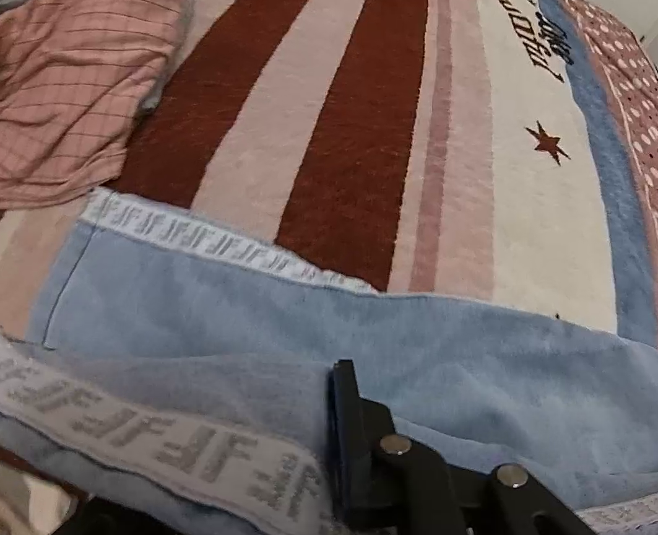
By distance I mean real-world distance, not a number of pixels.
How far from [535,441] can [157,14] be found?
40.5 cm

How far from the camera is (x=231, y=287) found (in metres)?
0.20

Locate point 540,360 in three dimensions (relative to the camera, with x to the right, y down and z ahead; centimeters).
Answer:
(13.7, 5.9, 21.4)

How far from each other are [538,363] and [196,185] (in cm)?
25.4

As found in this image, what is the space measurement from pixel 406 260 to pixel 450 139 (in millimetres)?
123

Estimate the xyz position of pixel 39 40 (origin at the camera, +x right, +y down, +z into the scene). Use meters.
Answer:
(-0.226, -0.181, 0.192)

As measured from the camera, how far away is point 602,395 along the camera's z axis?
215 millimetres

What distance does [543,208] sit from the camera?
0.28 metres

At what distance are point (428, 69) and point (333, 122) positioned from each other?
0.429 feet

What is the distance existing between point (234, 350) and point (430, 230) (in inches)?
5.97

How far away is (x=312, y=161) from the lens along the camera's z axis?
25.9 cm

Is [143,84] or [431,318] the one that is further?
[143,84]

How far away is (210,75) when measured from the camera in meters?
0.28

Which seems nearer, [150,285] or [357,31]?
[150,285]

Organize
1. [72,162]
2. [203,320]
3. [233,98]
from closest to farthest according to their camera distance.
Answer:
1. [203,320]
2. [72,162]
3. [233,98]

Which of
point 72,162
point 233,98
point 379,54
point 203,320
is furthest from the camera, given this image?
point 379,54

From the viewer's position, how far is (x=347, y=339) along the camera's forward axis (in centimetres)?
19.3

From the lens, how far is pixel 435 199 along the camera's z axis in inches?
10.42

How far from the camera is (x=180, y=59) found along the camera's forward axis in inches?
11.12

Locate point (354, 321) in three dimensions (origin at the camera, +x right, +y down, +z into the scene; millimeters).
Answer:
(14, 28, 196)

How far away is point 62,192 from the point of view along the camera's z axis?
0.708 ft

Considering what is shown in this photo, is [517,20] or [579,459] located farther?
[517,20]

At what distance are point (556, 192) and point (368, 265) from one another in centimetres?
20.2
